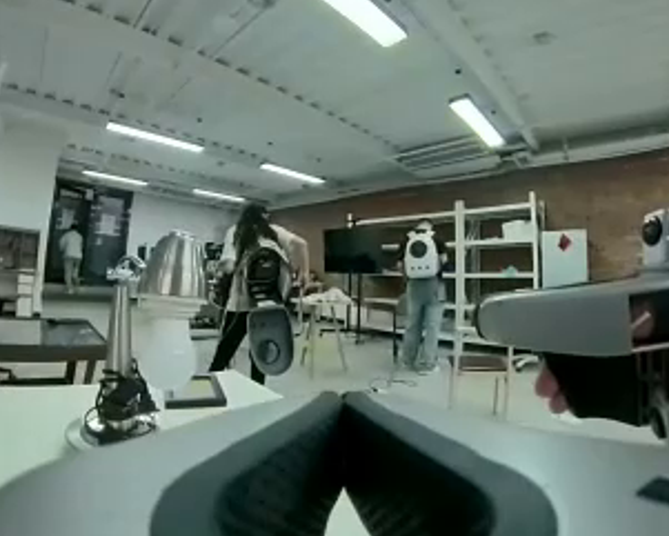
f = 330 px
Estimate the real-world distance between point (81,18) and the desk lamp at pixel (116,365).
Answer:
Straight line: 2943 mm.
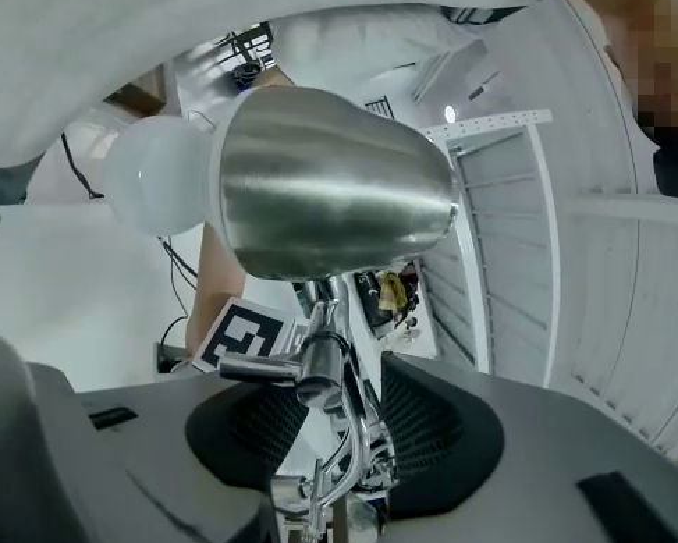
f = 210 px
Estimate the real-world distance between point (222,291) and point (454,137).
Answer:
Straight line: 704 mm.
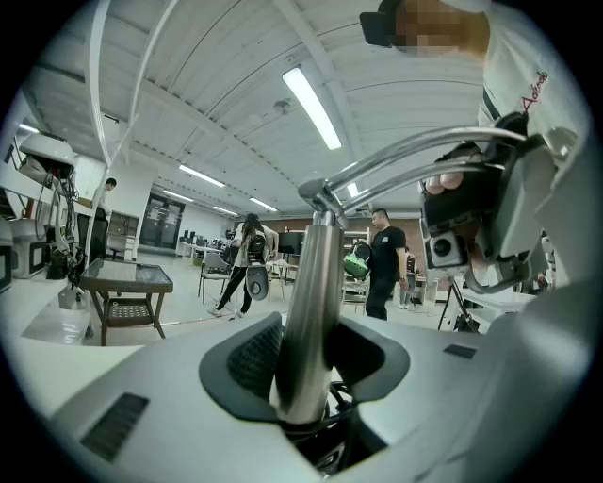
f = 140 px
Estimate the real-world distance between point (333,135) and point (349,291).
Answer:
Straight line: 3946 mm.
